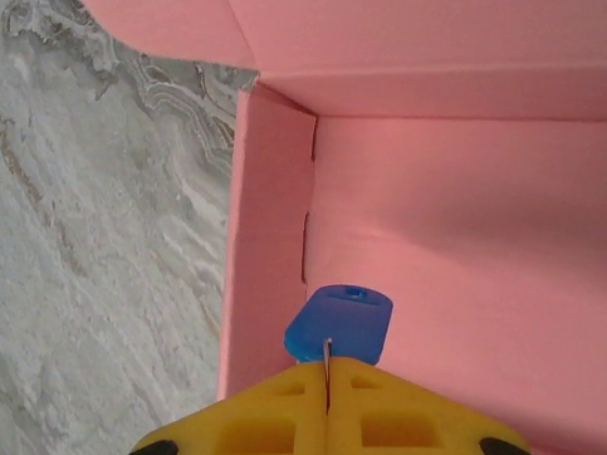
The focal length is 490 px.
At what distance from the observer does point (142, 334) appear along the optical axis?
0.23 m

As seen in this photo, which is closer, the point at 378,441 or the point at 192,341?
the point at 378,441

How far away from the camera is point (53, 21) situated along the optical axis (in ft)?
0.85

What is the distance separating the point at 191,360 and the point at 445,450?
17.4cm

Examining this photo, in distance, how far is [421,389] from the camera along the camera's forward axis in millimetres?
79

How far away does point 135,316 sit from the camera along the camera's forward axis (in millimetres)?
236

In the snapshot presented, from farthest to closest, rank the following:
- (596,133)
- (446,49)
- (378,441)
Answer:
1. (596,133)
2. (446,49)
3. (378,441)

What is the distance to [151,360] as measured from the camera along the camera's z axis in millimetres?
232

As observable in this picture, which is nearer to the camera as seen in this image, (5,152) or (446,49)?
(446,49)

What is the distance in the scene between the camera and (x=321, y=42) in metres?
0.13

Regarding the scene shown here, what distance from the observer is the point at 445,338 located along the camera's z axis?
16.4cm

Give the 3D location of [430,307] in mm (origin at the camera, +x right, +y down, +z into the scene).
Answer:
(43, 27, 166)

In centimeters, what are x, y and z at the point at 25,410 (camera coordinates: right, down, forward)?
(-15.4, 10.1, 28.2)

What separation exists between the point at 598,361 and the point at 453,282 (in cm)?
4.7

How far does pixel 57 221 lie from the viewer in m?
0.26

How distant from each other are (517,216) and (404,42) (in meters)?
0.07

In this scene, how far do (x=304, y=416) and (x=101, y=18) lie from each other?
0.12m

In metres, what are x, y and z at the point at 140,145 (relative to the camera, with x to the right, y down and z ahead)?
(-0.076, -0.039, 0.231)

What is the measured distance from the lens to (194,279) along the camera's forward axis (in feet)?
0.71

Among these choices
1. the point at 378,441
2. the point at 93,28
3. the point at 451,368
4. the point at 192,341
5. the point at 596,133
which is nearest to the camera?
the point at 378,441

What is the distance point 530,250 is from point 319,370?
0.303 feet

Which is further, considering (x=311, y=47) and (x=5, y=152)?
(x=5, y=152)

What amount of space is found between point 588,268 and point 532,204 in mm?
24
